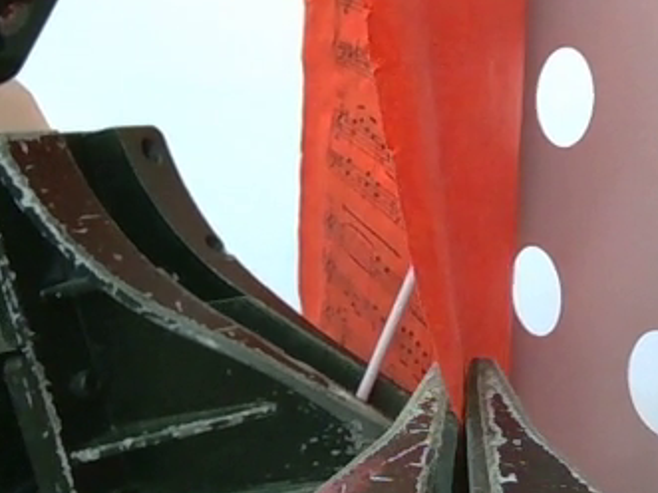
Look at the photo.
distance camera to the spot at pixel [344, 112] = 27cm
the spot at pixel [98, 448] camera range = 21cm
the spot at pixel [50, 28] distance from lens = 70cm
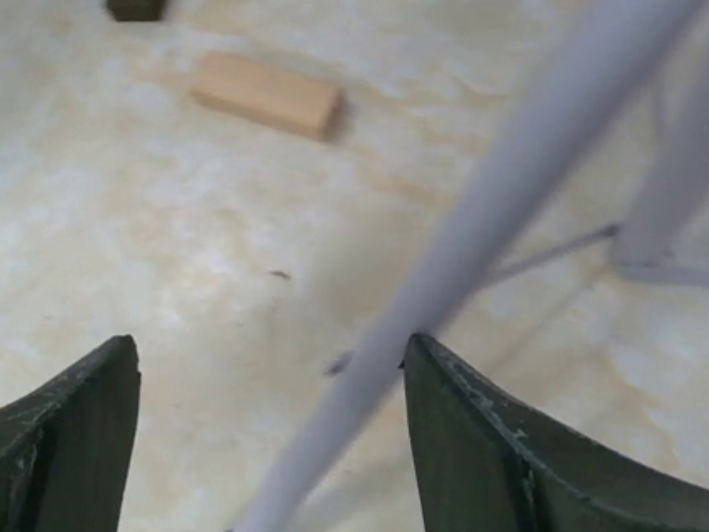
distance camera to the spot at pixel [27, 502] = 8cm
the spot at pixel [114, 222] camera range = 35cm
the spot at pixel [22, 341] distance from lens = 34cm
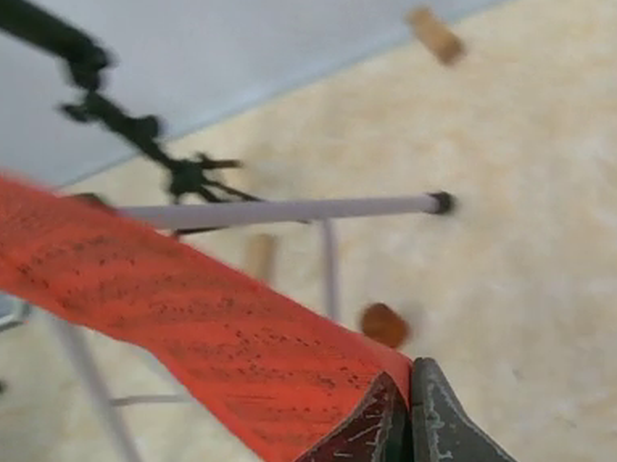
distance camera to the spot at pixel [213, 189] = 70cm
the spot at pixel [606, 198] camera range = 50cm
the spot at pixel [590, 76] distance from lens = 57cm
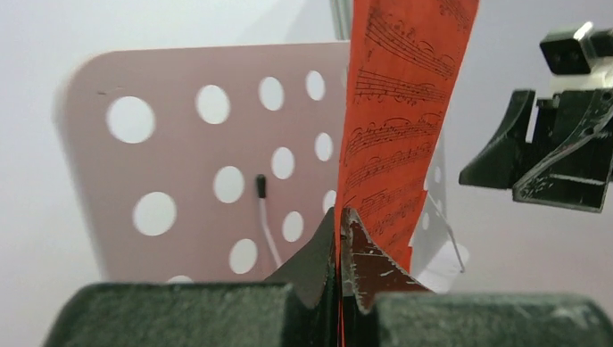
distance camera to the spot at pixel [588, 261] = 72cm
the spot at pixel [206, 318] camera range = 3cm
the spot at pixel [102, 36] distance from lens = 55cm
